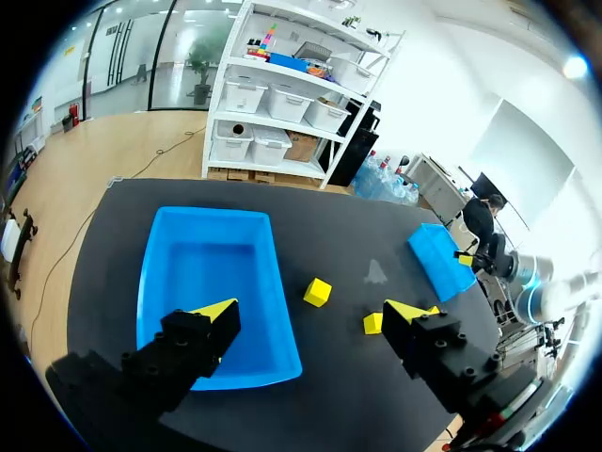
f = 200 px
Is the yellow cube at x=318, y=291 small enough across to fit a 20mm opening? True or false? false
